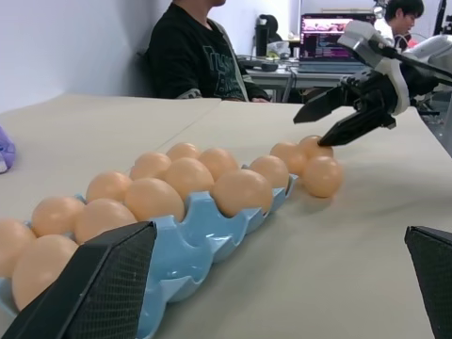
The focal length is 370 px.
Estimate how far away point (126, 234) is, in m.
0.086
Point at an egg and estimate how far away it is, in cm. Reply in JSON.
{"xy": [40, 265], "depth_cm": 19.7}
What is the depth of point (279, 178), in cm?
31.7
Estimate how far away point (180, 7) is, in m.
1.203
